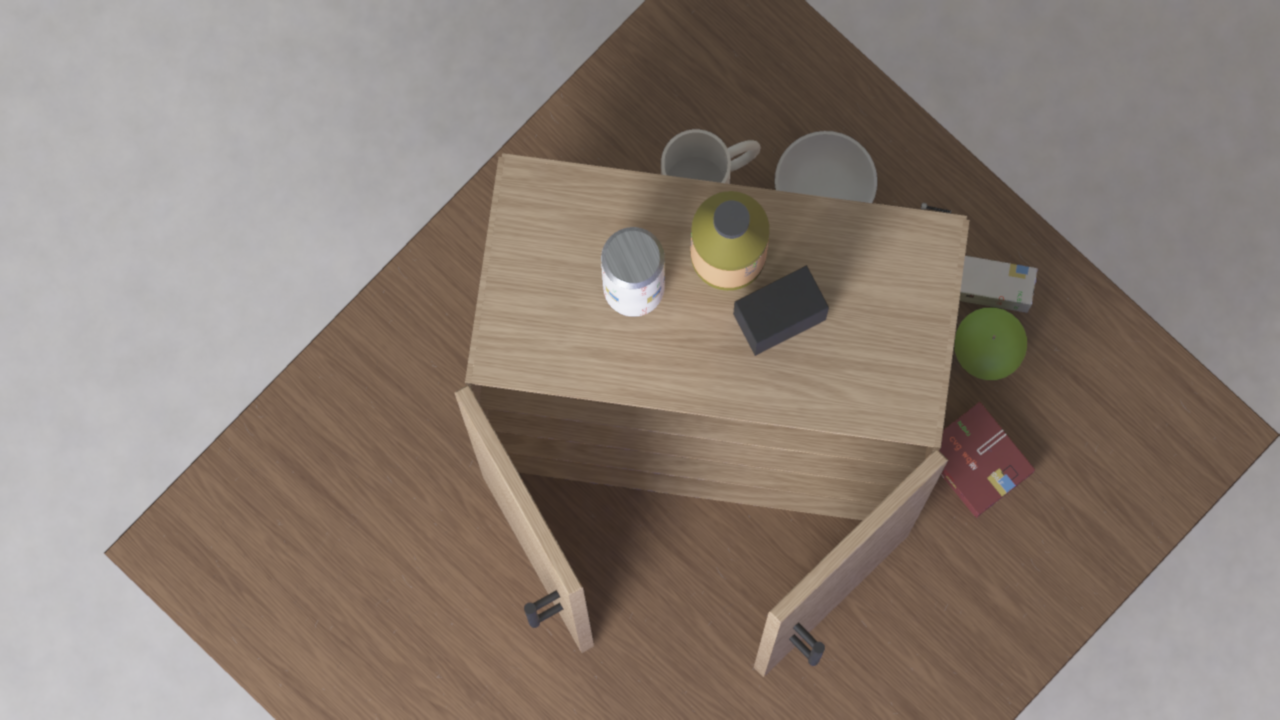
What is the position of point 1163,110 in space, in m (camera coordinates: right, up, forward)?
(0.669, 0.319, 4.808)

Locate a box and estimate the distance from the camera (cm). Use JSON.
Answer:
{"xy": [780, 310], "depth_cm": 320.3}

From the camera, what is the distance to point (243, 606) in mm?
3772

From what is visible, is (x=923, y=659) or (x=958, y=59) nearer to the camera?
(x=923, y=659)

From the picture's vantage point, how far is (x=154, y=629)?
4703mm

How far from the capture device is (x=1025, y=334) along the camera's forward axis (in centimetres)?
377.2

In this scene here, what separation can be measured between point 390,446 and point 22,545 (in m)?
1.072

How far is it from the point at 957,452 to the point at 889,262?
20.96 inches

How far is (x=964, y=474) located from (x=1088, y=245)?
107.8 centimetres

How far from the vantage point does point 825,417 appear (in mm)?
3251

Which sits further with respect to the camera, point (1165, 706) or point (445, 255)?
point (1165, 706)

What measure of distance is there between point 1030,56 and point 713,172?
1.088 m

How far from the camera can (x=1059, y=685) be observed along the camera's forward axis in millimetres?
4685

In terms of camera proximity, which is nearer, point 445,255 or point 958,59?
point 445,255

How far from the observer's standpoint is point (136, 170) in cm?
480.3

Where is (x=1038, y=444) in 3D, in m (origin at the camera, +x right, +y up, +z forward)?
(0.402, -0.085, 3.795)

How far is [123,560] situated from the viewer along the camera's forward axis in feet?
12.402

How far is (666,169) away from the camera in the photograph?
12.499 feet
